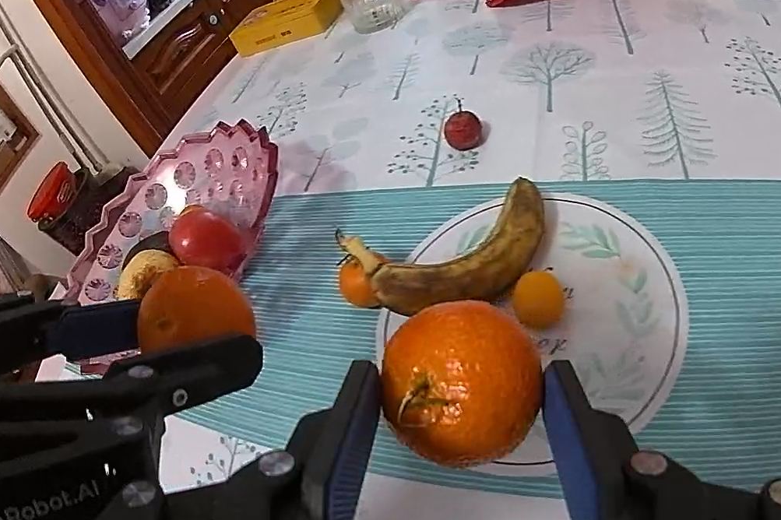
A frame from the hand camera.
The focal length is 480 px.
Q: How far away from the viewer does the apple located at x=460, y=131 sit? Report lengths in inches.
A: 15.5 in
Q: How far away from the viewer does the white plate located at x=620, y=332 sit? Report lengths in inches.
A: 10.9 in
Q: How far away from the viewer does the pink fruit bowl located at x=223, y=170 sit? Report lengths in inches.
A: 17.1 in
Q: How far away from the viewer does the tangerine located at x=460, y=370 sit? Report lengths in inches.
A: 4.2 in
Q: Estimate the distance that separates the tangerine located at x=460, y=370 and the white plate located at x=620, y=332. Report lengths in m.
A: 0.196 m
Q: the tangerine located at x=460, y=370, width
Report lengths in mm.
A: 39 mm
